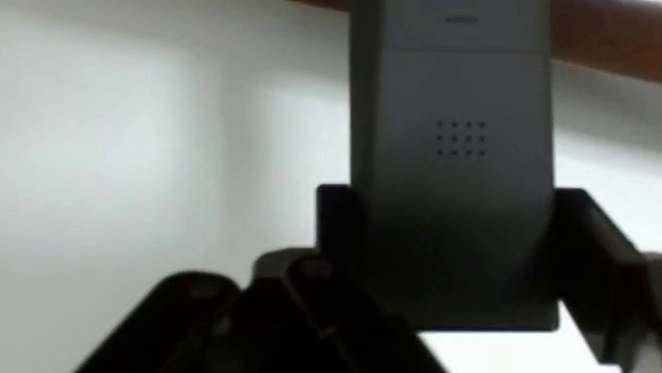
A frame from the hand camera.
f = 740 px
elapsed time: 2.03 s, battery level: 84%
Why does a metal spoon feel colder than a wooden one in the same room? Metal conducts heat away from your hand faster than wood does.
Does the camera see the surface at (71, 220) at a greater distance than the spot at (463, 87)? Write 1 for yes and 0 for no. 1
Camera distance of the surface at (243, 215)? Approximately 0.393 m
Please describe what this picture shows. A dark gripper is around a grey, boxy object with a small grid of dots on it, in front of a pale surface with a brown strip along the top.
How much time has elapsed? The elapsed time is 2.03 s.
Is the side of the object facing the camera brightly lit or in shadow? It is in shadow, with a much brighter background behind it.
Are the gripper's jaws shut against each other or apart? They are apart, with a grey boxy object between them.
